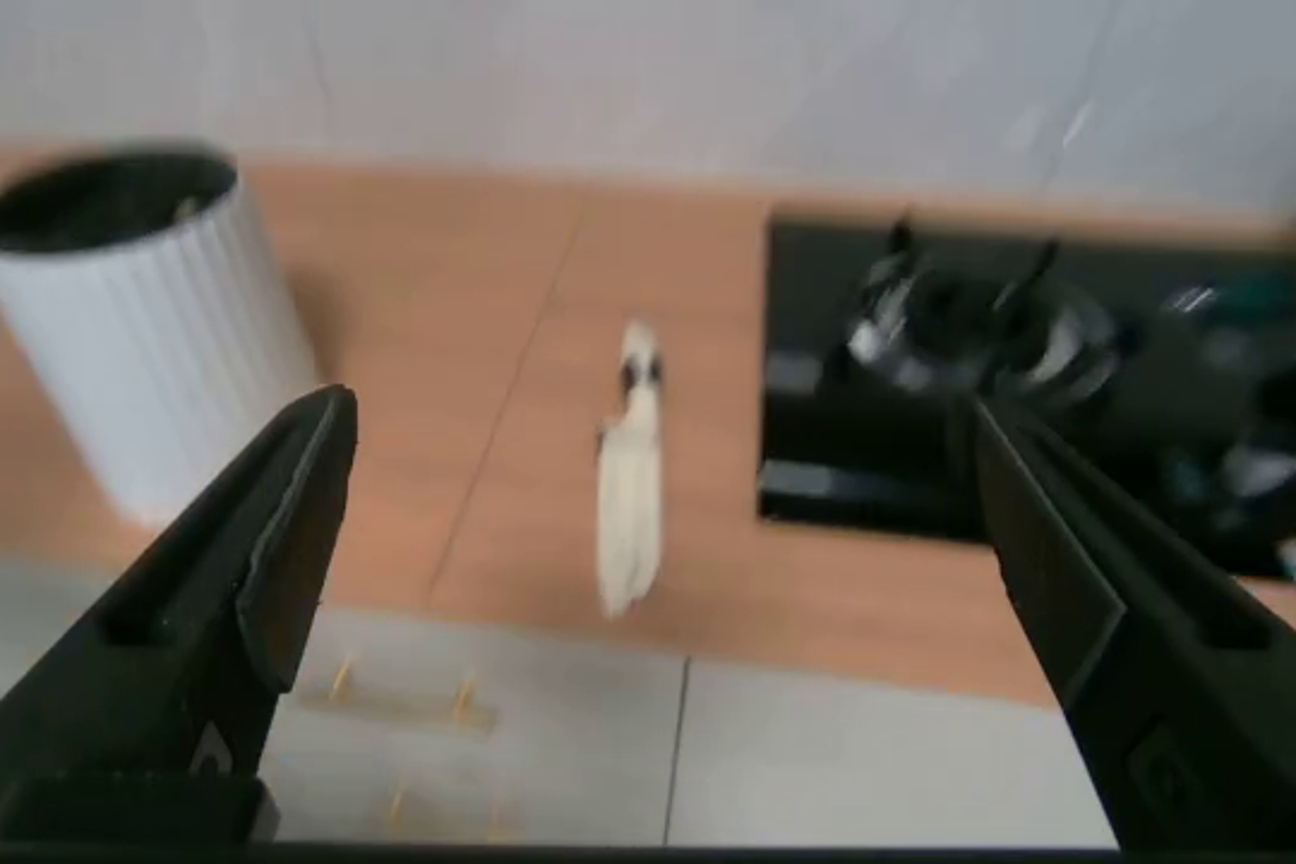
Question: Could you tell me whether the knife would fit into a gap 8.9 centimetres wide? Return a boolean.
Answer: true

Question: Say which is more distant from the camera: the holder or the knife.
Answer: the knife

